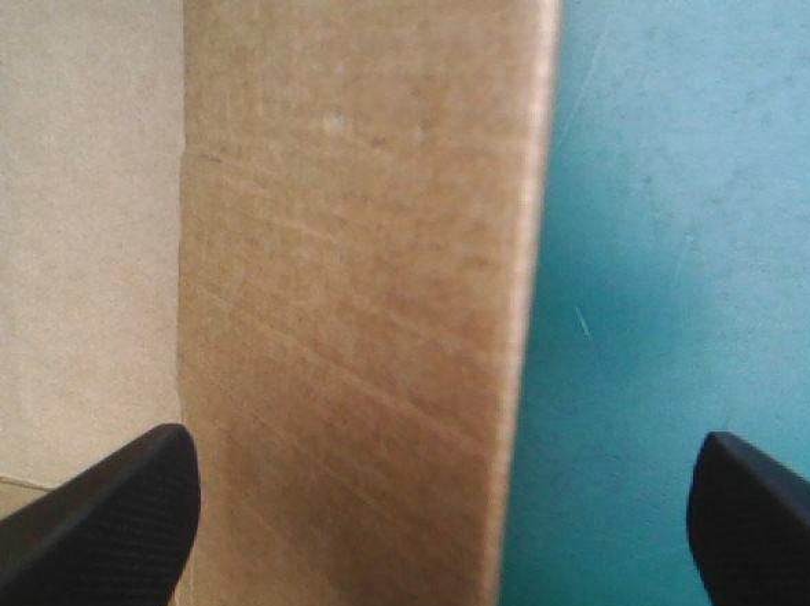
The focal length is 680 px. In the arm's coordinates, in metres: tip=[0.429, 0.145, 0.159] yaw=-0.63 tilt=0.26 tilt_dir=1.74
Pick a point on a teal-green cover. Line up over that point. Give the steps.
Teal-green cover: at (707, 294)
Spot straight below the gripper: (491, 363)
Gap right in the picture ≈ 0.057 m
Gap up in the picture ≈ 0.023 m
Picture right, in the arm's axes = (cos(yaw), sin(yaw)) = (cos(-0.63), sin(-0.63)) = (0.808, -0.589)
Picture up, in the arm's axes = (-sin(yaw), cos(yaw)) = (0.589, 0.808)
Move = gap right × picture right + gap up × picture up = 0.057 × (0.808, -0.589) + 0.023 × (0.589, 0.808) = (0.060, -0.015) m
Goal = tip + move = (0.429, 0.145) + (0.060, -0.015) = (0.489, 0.130) m
Length of the move = √(0.060² + (-0.015)²) = 0.062 m
Lined up before the move (within 0.02 m)? 0.062 ≥ 0.02, so no
